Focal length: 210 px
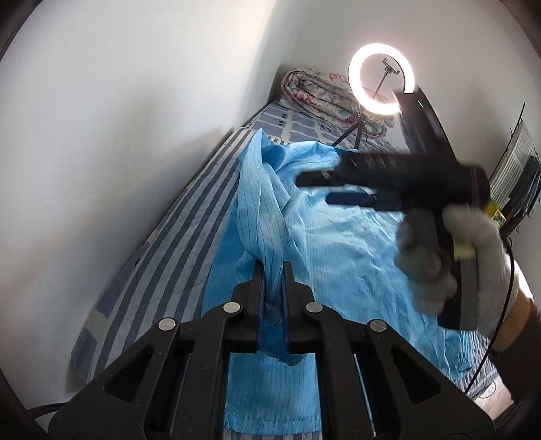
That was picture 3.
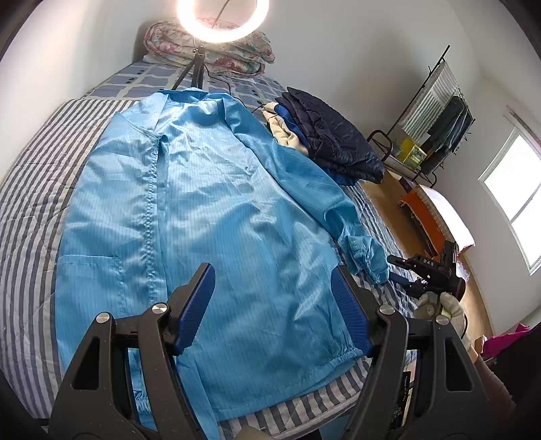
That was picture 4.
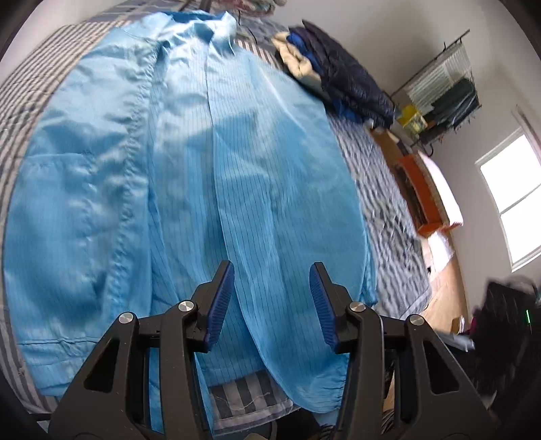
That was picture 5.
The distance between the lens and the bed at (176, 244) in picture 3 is 0.279 m.
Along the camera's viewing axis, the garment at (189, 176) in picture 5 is 0.186 m out.
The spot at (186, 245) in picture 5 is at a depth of 0.161 m.
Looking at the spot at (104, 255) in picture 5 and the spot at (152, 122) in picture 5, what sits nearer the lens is the spot at (104, 255) in picture 5.
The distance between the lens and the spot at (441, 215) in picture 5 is 1.267 m.
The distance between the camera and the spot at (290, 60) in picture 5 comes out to 0.411 m.
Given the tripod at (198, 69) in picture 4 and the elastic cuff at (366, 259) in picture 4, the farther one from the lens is the tripod.
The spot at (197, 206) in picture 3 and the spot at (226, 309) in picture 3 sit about 0.293 m from each other.
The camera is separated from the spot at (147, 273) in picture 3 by 0.232 m.
